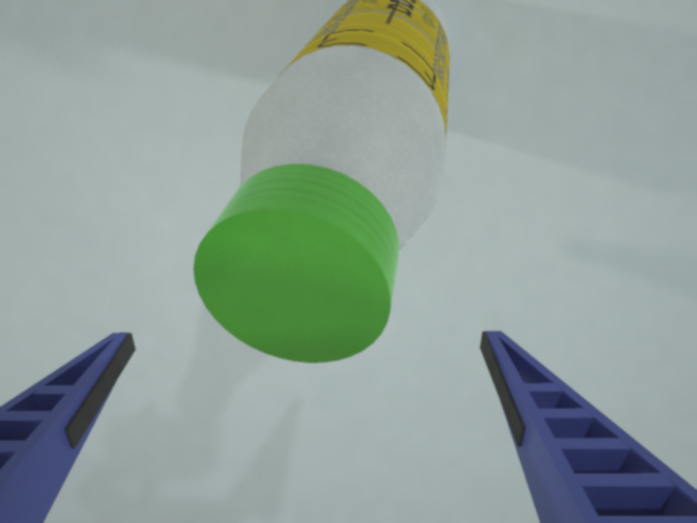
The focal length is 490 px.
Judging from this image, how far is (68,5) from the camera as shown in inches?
7.23

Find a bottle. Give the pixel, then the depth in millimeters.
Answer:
(314, 216), 63 millimeters

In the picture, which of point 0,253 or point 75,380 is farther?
point 0,253

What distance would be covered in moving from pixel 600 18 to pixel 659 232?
9.0 cm

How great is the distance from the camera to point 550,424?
8.7 centimetres

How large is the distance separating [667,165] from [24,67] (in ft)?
0.84

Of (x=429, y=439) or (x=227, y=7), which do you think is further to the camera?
(x=429, y=439)

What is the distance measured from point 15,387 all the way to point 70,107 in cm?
25.9

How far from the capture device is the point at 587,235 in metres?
0.20

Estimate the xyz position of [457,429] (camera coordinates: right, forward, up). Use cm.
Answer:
(6.7, 30.3, -10.4)

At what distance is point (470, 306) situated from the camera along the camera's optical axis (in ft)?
0.79

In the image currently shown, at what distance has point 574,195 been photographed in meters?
0.20

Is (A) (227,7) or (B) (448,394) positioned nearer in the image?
(A) (227,7)

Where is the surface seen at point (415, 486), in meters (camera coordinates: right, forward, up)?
(0.049, 0.353, -0.162)

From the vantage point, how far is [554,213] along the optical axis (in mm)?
201

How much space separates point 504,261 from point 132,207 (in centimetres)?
17.9

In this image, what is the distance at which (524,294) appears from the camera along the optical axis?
0.23 m

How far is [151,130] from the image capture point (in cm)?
21.0
